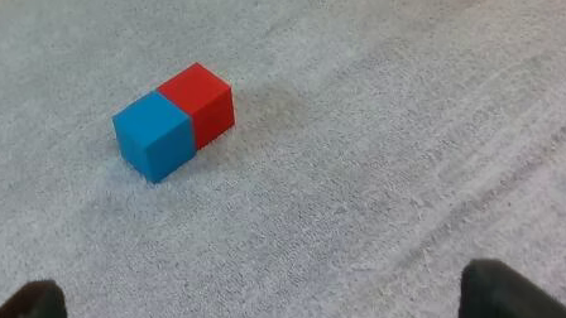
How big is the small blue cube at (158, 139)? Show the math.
Actual size: about 5.2 cm
Edges: (132, 104), (178, 166)
Size in pixels = sqrt((178 - 132)^2 + (166 - 104)^2) = 77 px
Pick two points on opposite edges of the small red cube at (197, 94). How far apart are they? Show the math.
Actual size: about 5.1 cm
Edges: (182, 71), (223, 132)
Size in pixels = sqrt((223 - 182)^2 + (132 - 71)^2) = 73 px
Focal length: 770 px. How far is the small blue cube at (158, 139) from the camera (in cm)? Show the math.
Distance = focal length * actual size / size in pixels = 770 * 5.2 / 77 = 52.0 cm
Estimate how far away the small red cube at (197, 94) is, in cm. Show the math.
Distance = focal length * actual size / size in pixels = 770 * 5.1 / 73 = 53.8 cm
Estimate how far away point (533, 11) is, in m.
0.599
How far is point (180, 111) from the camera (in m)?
0.506
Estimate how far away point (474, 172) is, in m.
0.495
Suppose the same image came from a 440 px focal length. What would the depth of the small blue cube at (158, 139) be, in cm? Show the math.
Distance = focal length * actual size / size in pixels = 440 * 5.2 / 77 = 29.7 cm
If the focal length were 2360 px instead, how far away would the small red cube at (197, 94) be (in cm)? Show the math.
Distance = focal length * actual size / size in pixels = 2360 * 5.1 / 73 = 164.9 cm
